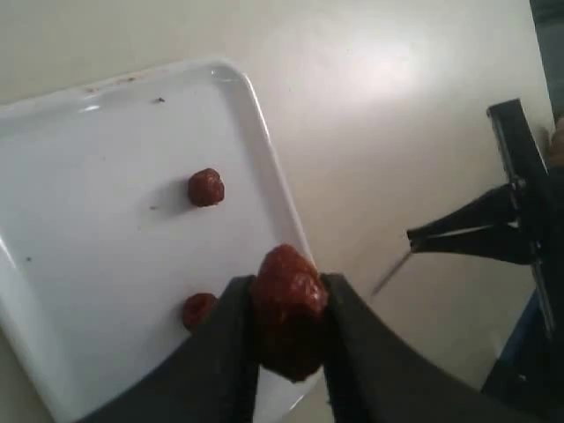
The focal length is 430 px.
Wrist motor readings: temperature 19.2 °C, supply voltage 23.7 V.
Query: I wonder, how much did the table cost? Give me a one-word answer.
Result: Unknown
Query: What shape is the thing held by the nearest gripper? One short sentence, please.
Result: It is a rounded, slightly oval lump.
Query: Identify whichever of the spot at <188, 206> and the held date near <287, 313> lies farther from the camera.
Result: The spot at <188, 206>
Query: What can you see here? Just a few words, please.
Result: Tray, dark red lumps, table, black grippers, thin stick
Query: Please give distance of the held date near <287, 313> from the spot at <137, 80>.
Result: 20.5 cm
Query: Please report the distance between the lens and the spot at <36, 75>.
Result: 23.0 cm
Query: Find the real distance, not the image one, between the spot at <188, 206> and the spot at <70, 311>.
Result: 9.0 cm
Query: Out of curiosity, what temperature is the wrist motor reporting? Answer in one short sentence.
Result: The wrist motor reports 19.2 °C.
